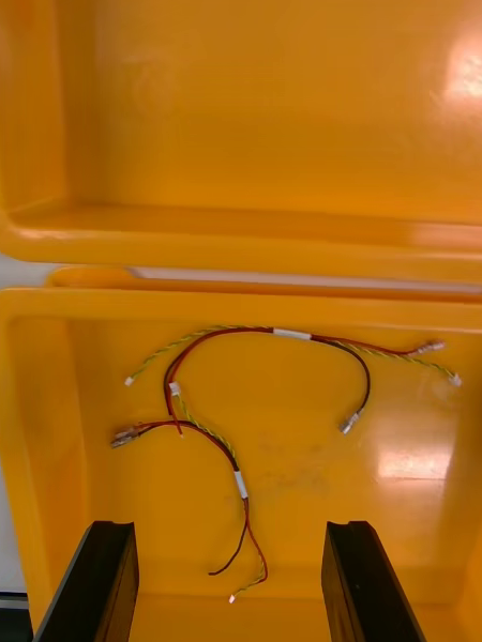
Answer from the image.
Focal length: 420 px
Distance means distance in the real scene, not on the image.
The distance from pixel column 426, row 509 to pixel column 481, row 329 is 18.8 cm.
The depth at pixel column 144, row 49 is 21.0 cm.
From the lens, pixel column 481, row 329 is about 19.6 cm away.
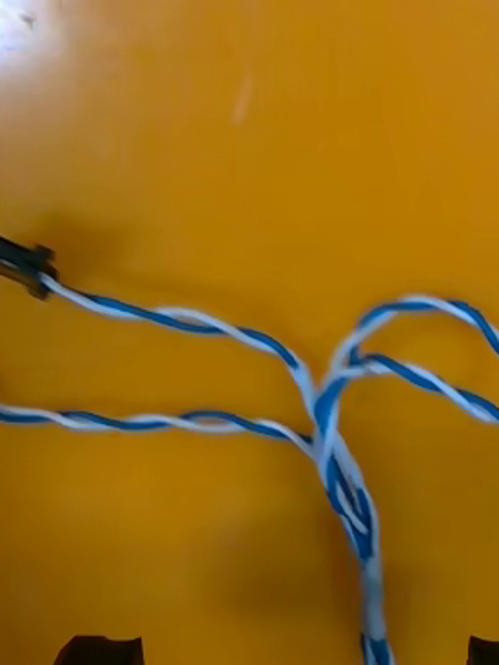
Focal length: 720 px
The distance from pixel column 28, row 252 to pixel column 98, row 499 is 4.6 cm.
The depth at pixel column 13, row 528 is 12.8 cm.
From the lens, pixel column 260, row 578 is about 12.7 cm away.
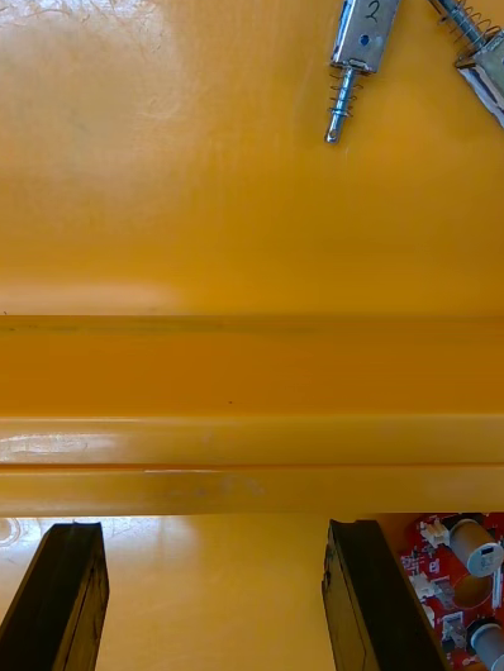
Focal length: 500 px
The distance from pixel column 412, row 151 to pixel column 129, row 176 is 9.7 cm.
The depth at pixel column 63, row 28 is 14.8 cm.
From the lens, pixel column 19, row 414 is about 12.6 cm away.
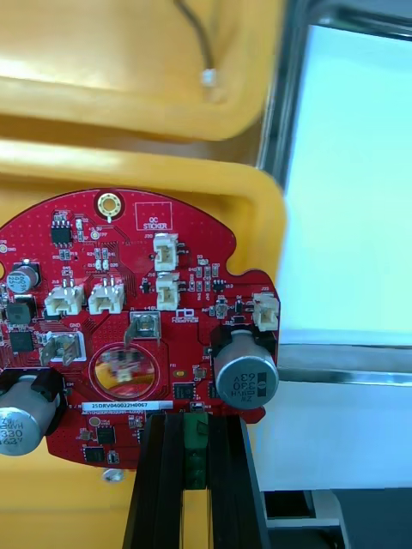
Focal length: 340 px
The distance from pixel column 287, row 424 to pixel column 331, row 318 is 9.9 cm.
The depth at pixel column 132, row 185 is 15.6 cm.
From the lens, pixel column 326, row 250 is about 24.3 cm away.
